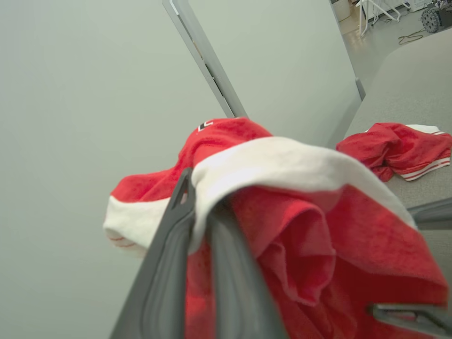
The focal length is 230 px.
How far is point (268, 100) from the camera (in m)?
0.854
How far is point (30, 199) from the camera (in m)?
0.427
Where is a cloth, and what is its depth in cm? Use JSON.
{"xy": [406, 149], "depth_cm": 42.3}
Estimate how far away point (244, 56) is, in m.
0.788
